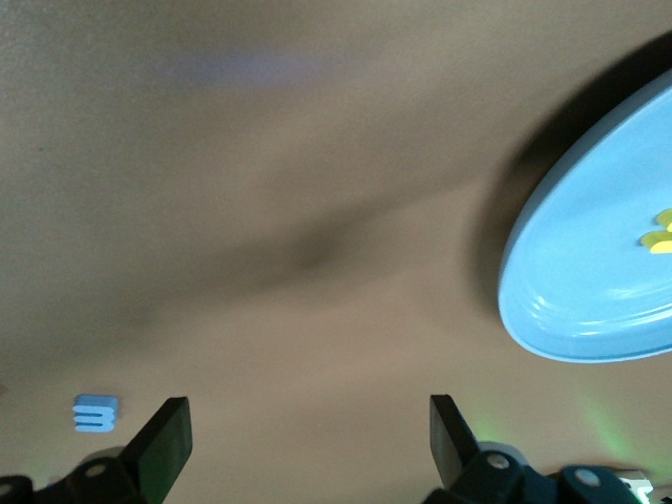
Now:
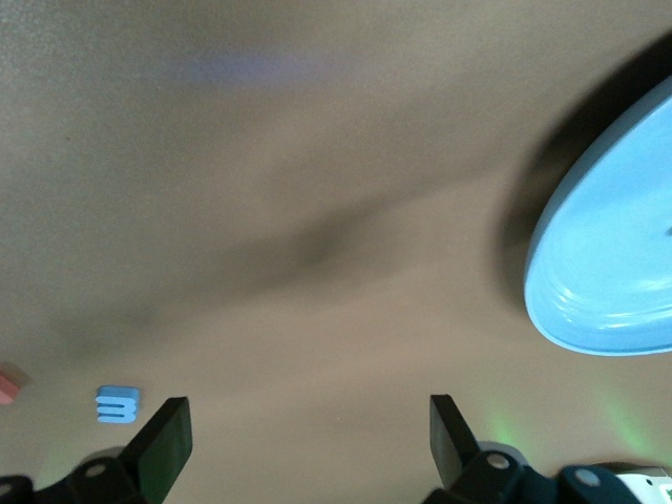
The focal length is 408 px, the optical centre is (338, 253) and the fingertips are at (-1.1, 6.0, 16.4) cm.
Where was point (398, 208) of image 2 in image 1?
[388, 213]
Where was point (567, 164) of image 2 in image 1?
[538, 176]
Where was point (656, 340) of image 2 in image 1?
[628, 348]
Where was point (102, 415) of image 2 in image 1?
[79, 424]
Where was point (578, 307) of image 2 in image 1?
[552, 315]
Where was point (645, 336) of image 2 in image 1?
[617, 343]
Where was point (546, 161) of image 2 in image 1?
[518, 173]
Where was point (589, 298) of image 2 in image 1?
[563, 306]
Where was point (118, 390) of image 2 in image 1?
[96, 399]
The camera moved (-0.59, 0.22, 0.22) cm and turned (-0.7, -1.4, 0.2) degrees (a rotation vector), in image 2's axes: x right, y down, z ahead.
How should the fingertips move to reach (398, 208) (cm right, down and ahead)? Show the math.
Match in image 1: (388, 213)
Lens distortion: small
Without the rotation = (388, 213) rotated by (0.7, 1.4, -0.2) degrees = (398, 208)
Disparity in x = 398 - 398 = 0 px, too small to triangulate
Estimated depth: about 18.3 cm
Right of the camera = (x - centre x) * depth / focal length = (398 - 338) * 18.3 / 408 = 2.7 cm
Down from the camera = (y - centre y) * depth / focal length = (208 - 253) * 18.3 / 408 = -2.0 cm
From the fingertips = (right, down, depth) - fingertips = (2.7, -2.0, 18.3) - (-1.1, 6.0, 16.4) = (3.8, -8.0, 1.9) cm
Between the fingers? no
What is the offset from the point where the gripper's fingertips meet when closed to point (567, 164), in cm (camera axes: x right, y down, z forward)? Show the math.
Match in image 1: (538, 176)
Lens distortion: small
Without the rotation = (538, 176) rotated by (0.7, 1.4, -0.2) degrees = (551, 169)
Disparity in x = 551 - 567 = -16 px
Pixels from centre = 551 - 338 = 213 px
Depth = (focal length * move right - pixels from centre * move ahead) / disparity = (408 * (-0.59) - 213 * 0.22) / (-16) = (-240.72 - 46.86) / (-16) = -287.58 / (-16) = 18.0 cm
Right of the camera = (x - centre x) * depth / focal length = (567 - 338) * 18.0 / 408 = 10.1 cm
Down from the camera = (y - centre y) * depth / focal length = (164 - 253) * 18.0 / 408 = -3.9 cm
From the fingertips = (right, down, depth) - fingertips = (10.1, -3.9, 18.0) - (-1.1, 6.0, 16.4) = (11.2, -9.9, 1.6) cm
Between the fingers? no
